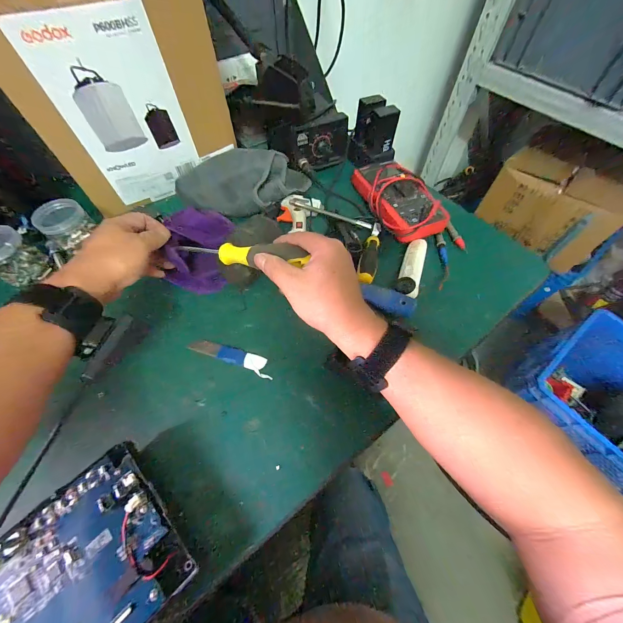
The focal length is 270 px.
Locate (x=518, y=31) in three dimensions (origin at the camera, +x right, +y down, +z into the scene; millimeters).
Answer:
(621, -839, 814)

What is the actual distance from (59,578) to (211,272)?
1.085 ft

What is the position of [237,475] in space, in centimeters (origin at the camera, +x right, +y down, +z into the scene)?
(-7.9, 17.5, 29.0)

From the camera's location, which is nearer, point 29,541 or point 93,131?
point 29,541

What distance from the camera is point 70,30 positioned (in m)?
0.31

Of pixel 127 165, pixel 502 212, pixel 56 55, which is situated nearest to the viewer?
pixel 56 55

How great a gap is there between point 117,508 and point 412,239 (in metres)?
0.48

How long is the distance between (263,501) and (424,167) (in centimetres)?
143.3

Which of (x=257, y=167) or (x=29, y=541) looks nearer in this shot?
(x=29, y=541)

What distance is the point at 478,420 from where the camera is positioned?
210 mm

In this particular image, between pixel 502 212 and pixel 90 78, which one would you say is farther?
pixel 502 212

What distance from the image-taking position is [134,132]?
40.5 cm

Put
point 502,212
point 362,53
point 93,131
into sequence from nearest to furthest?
point 93,131
point 362,53
point 502,212

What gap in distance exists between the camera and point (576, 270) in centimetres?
110.0

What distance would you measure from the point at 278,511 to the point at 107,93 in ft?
1.81

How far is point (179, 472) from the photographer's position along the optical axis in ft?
0.95

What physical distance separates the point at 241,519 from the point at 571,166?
160.3 centimetres

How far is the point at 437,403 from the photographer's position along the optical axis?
0.710 feet

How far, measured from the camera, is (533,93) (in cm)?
107.2

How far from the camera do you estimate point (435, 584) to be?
0.86 metres

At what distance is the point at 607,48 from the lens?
761 millimetres

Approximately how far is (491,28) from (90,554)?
4.841 feet

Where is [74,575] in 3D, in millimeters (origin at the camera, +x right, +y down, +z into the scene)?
(-200, 223, 230)
